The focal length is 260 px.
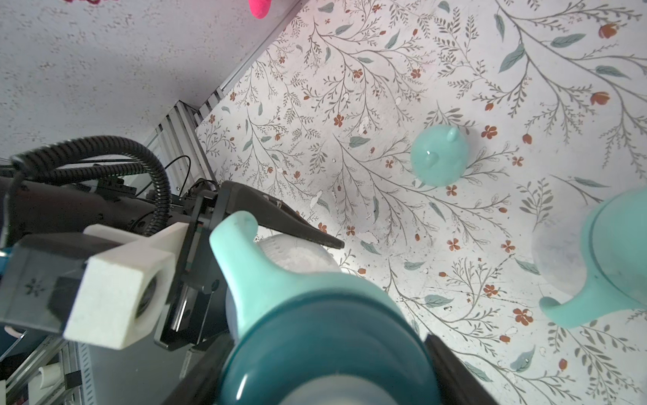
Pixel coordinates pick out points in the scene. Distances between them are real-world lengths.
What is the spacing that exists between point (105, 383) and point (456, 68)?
83.6 cm

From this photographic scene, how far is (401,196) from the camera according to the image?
34.3cm

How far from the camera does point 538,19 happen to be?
0.309 meters

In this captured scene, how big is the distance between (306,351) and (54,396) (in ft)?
2.851

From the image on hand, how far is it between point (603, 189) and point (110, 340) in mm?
407

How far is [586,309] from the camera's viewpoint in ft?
0.548

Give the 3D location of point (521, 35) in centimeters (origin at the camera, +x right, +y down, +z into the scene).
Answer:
(24.8, -19.4, 31.4)

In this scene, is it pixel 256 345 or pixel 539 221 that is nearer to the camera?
pixel 256 345

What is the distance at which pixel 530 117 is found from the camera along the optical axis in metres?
0.294

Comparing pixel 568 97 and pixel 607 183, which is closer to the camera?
pixel 607 183

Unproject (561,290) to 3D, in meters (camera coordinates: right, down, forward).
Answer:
(0.244, 0.084, 0.254)

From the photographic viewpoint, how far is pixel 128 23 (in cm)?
45.8

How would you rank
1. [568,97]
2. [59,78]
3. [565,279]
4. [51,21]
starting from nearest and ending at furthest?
[565,279]
[568,97]
[51,21]
[59,78]

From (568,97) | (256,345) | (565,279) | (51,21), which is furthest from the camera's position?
(51,21)

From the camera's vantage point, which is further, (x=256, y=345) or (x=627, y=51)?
(x=627, y=51)

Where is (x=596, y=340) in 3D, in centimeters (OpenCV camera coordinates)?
(26.3, 12.4, 23.7)

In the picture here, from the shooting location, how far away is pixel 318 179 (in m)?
0.404

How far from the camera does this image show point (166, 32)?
497 millimetres

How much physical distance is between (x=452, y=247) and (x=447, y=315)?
0.243ft

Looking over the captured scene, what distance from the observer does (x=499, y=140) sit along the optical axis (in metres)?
0.304

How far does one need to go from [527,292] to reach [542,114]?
0.189 m

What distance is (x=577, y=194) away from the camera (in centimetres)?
26.3

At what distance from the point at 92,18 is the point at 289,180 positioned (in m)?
0.407
